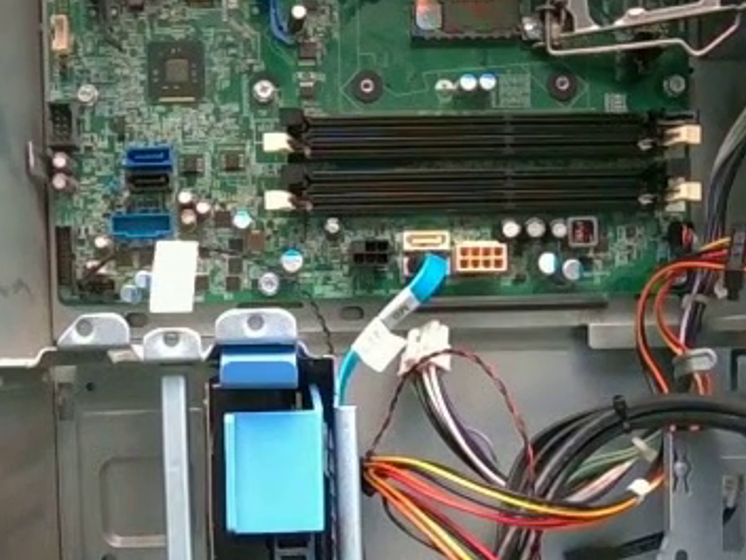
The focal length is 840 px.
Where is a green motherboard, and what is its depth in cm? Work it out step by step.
Pixel: (303, 83)
Edges: (48, 88), (687, 80)
Span in pixels = sqrt((687 - 48)**2 + (88 - 80)**2) = 639 px
Actual span ~ 24.0 cm
Distance = focal length * actual span / span in pixels = 840 * 24.0 / 639 = 31.5 cm
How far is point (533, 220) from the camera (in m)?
0.307
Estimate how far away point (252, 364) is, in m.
0.171
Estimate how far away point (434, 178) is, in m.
0.310
